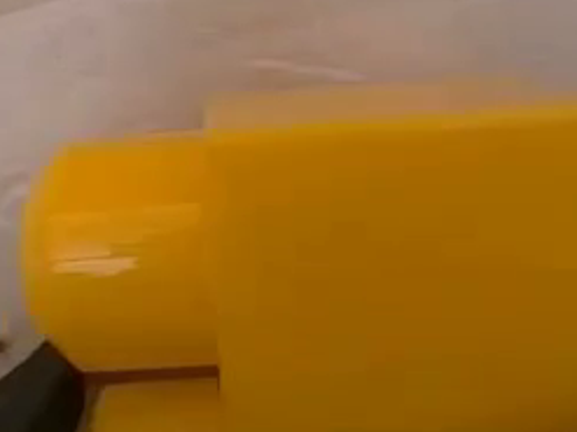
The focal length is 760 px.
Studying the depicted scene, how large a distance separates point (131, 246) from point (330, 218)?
2.0 cm

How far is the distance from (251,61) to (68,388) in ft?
0.139

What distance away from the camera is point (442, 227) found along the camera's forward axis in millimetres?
70

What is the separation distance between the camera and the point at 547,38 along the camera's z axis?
0.085 metres

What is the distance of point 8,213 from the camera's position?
0.085 m

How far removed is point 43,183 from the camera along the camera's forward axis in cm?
7.7

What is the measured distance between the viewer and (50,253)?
0.074 m

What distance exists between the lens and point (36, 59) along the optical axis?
82mm

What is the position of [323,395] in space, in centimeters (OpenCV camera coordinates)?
(0.3, 1.8, 7.4)

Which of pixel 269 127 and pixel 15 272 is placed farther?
pixel 15 272

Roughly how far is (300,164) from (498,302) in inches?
0.89

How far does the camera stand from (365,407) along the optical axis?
75mm

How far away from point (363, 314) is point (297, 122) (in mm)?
19

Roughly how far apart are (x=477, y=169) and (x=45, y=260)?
0.137 ft

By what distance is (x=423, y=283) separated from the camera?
7.1cm

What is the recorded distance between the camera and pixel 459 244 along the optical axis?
7.0 cm

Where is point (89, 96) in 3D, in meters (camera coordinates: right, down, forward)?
(-0.022, -0.013, 0.083)

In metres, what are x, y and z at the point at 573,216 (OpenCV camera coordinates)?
(0.025, 0.000, 0.071)

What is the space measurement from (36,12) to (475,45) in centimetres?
4.8
